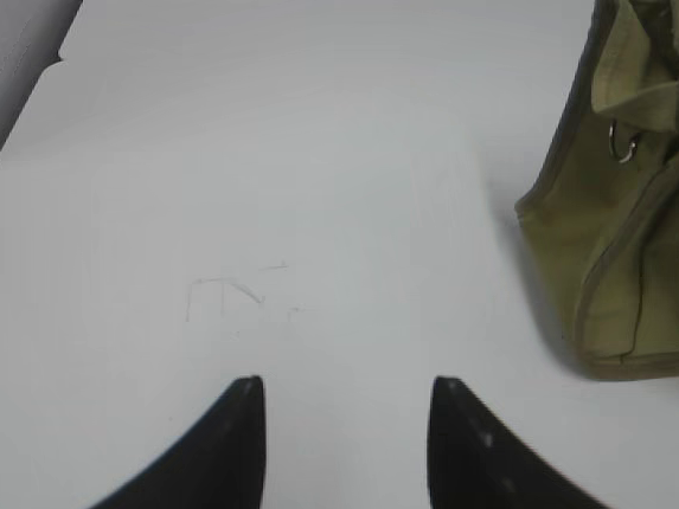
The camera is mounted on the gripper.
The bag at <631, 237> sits 26cm from the gripper's fingertips.
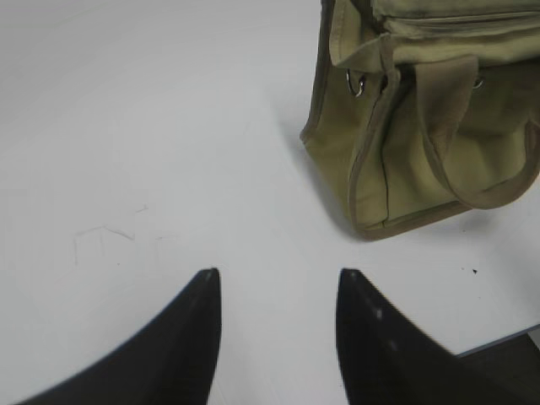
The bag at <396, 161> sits 29cm from the gripper's fingertips.
